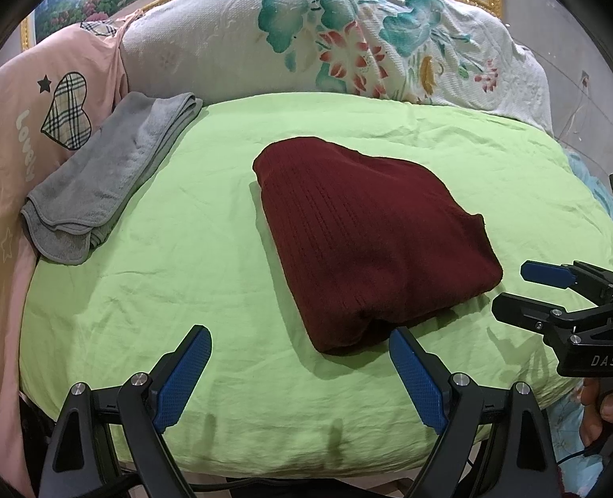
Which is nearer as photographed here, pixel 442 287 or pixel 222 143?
pixel 442 287

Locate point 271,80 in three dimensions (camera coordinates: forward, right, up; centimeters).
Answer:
(51.6, -8.5, 43.5)

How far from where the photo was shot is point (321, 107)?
1.645 ft

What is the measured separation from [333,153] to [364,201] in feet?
0.37

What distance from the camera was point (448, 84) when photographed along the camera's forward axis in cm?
50.3

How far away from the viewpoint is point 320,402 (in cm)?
16.8

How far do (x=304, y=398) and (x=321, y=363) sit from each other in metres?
0.03

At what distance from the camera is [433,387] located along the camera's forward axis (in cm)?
6.7

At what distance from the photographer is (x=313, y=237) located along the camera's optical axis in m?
0.19

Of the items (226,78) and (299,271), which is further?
(226,78)

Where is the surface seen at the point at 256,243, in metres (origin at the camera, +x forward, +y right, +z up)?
(0.276, -0.057, 0.007)

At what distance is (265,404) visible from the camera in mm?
167

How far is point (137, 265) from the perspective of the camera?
0.26 metres

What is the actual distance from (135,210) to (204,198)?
133 mm

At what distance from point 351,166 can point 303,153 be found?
0.06 meters

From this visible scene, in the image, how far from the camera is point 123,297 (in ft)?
0.74

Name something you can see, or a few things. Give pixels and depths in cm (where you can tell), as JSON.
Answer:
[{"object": "folded grey towel", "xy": [105, 184], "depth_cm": 31.1}, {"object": "floral pillow", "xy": [344, 45]}, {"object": "pink pillow", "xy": [10, 124]}]

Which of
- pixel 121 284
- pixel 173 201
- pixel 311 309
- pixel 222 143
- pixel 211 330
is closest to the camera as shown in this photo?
pixel 311 309
